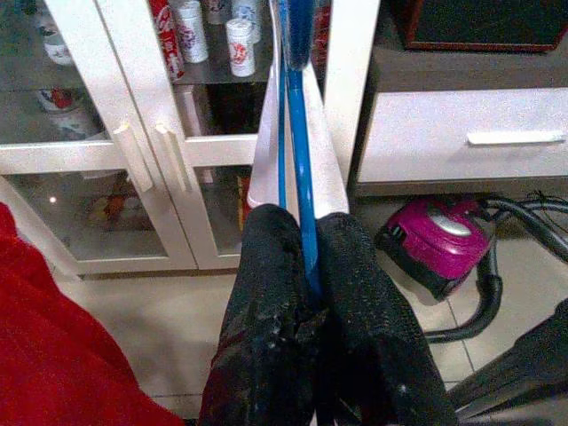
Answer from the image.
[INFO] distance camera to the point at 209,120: 67 centimeters.
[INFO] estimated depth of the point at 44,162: 69 centimeters.
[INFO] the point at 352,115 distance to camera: 60 centimeters.
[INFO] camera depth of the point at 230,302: 7 centimeters.
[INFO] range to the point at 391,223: 88 centimeters.
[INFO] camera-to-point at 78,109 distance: 74 centimeters.
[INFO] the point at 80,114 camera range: 72 centimeters.
